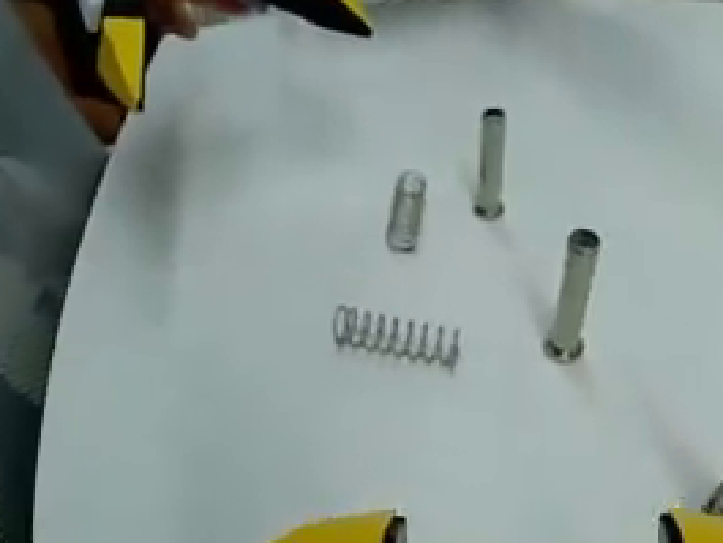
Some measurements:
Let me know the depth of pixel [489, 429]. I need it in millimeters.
201 mm
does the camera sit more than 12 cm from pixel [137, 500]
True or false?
true
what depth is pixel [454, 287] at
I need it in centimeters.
26.1 cm
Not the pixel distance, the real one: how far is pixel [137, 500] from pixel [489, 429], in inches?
5.2 in
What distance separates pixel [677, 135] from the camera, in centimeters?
36.1 cm
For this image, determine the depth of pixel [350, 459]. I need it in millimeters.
198 mm
